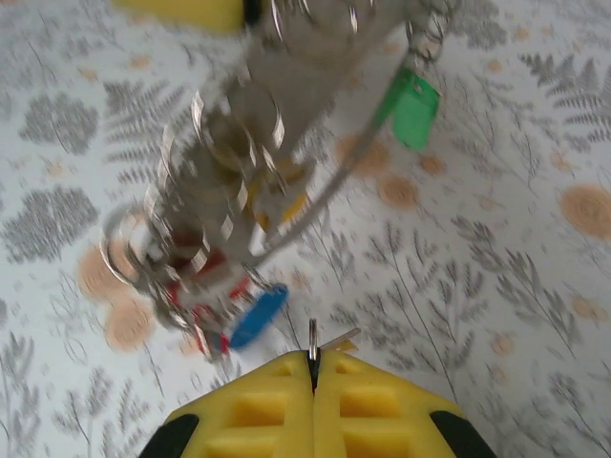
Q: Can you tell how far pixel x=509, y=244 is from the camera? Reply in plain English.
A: Looking through the camera, pixel x=509, y=244 is about 25.6 cm away.
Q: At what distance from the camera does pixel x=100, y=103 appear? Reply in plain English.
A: The distance from the camera to pixel x=100, y=103 is 30.3 cm.
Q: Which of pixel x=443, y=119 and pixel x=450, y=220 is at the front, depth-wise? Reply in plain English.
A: Pixel x=443, y=119 and pixel x=450, y=220 differ in depth, and the closer of them is pixel x=450, y=220.
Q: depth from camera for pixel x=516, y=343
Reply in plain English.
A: The camera sees pixel x=516, y=343 at a depth of 22.7 cm.
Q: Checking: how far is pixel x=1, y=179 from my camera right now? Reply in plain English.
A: Pixel x=1, y=179 appears at a camera distance of 26.9 cm.
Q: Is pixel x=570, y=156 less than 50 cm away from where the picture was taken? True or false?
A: true
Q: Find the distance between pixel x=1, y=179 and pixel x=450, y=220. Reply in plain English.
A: A string stretched from pixel x=1, y=179 to pixel x=450, y=220 would measure 32.6 cm.
